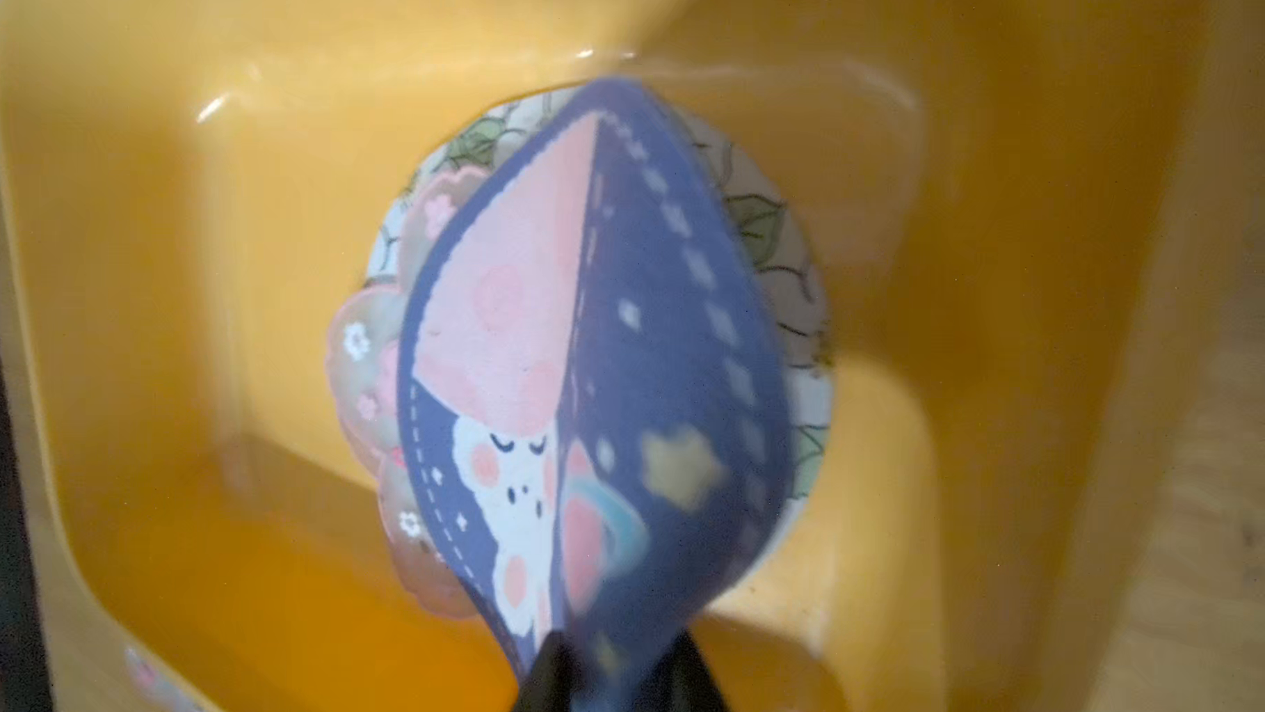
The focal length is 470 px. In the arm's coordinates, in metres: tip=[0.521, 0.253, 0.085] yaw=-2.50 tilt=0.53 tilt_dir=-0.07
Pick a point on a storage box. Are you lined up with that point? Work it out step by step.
Storage box: pixel (146, 264)
Where the gripper would land: (601, 657)
Error right in the picture ~ -0.253 m
Error up in the picture ~ 0.089 m
Picture right, in the arm's axes = (cos(yaw), sin(yaw)) = (cos(-2.50), sin(-2.50)) = (-0.801, -0.598)
Picture up, in the arm's axes = (-sin(yaw), cos(yaw)) = (0.598, -0.801)
Move = error right * picture right + error up * picture up = -0.253 * (-0.801, -0.598) + 0.089 * (0.598, -0.801) = (0.256, 0.080) m
Target = tip + move = (0.521, 0.253) + (0.256, 0.080) = (0.777, 0.333) m
Length of the move = sqrt(0.256**2 + 0.080**2) = 0.268 m
Lined up (within 0.02 m)? 0.268 >= 0.02, so no
